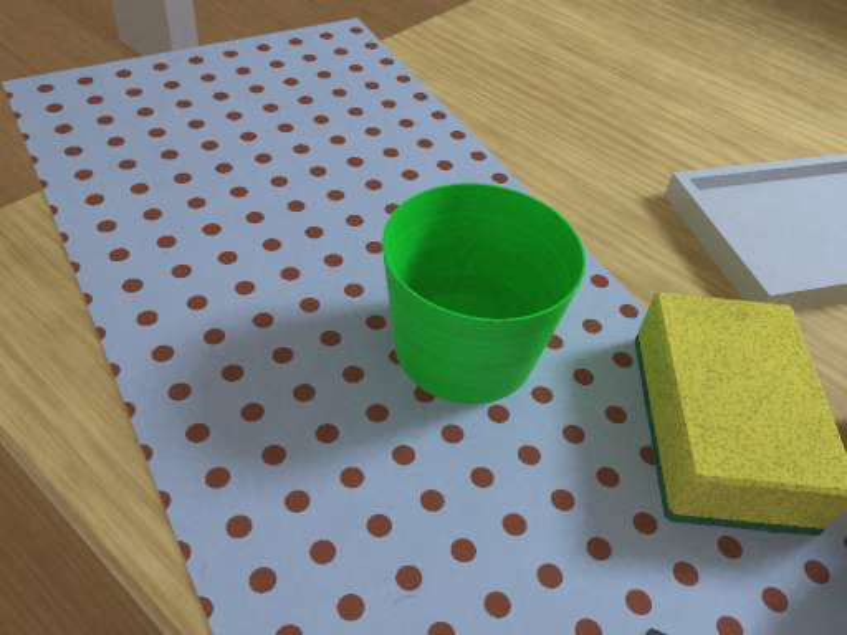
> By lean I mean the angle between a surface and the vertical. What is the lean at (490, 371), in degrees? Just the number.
8
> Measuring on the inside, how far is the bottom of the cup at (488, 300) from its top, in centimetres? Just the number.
6.9
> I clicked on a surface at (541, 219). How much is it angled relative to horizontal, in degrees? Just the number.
83
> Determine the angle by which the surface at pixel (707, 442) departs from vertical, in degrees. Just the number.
90
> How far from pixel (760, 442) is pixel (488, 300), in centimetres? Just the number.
16.0
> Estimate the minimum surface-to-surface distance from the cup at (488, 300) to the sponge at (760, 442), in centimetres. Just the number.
5.0
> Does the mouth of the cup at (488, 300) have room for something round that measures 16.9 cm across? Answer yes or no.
No.
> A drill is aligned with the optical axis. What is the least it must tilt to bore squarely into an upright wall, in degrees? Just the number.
47
